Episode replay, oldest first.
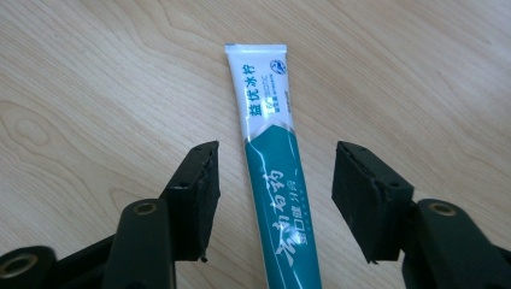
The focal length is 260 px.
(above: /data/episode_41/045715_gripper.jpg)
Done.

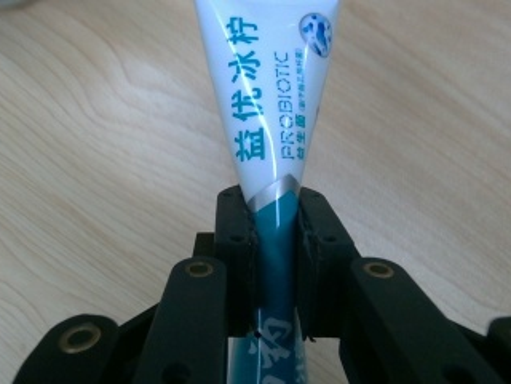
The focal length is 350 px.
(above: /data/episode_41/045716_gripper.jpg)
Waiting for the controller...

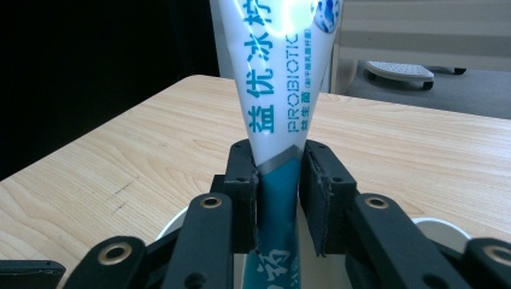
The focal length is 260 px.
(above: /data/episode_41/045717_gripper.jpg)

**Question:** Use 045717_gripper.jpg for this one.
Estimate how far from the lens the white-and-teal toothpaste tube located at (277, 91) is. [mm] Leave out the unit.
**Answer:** 78

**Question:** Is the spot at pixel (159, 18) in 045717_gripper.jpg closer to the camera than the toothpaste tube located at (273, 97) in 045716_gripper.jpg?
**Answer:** no

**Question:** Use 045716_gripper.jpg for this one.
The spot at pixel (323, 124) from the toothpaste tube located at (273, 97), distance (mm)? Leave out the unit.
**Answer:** 110

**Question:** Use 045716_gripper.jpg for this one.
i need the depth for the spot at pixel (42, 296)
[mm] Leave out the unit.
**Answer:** 171

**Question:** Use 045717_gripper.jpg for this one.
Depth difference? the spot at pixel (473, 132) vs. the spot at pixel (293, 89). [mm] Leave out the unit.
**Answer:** 215

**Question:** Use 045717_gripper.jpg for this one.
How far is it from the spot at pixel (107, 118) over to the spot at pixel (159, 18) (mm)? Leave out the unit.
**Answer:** 525

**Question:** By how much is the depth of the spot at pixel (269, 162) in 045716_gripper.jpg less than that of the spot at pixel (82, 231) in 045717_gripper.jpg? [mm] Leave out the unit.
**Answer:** 150

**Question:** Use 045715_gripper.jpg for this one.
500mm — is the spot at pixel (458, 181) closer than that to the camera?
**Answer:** yes

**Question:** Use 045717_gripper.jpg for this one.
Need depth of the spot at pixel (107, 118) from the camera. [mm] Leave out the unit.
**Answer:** 1241

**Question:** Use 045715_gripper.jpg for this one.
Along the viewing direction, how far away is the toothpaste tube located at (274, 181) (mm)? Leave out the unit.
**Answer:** 157

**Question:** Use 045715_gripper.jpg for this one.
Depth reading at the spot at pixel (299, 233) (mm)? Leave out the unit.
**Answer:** 149

